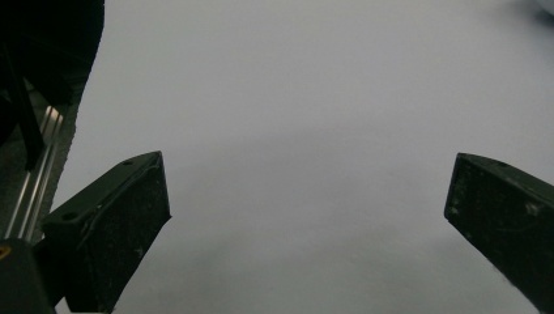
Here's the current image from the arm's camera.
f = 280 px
Who is nearer to the camera, point (365, 122) or point (357, 220)? Answer in a sentence.
Of point (365, 122) and point (357, 220), the lower depth value goes to point (357, 220).
Judging from the image, how far is point (75, 183) from point (319, 63)? Answer in a sentence.
From point (75, 183) to point (319, 63) it is 18.1 cm.
distance from point (357, 220) to point (365, 122)? Answer in a sentence.
The distance of point (357, 220) from point (365, 122) is about 6.7 cm.
What's nearer the camera in this picture, point (370, 157) or point (319, 63)? Answer in a sentence.
Looking at point (370, 157) and point (319, 63), the camera sits closer to point (370, 157).
Depth reading at point (122, 147)? Answer in a sentence.
The camera depth at point (122, 147) is 17.7 cm.
What's the distance from my viewpoint to point (396, 200)? Answer in a sentence.
As far as I can tell, point (396, 200) is 14.9 cm from the camera.
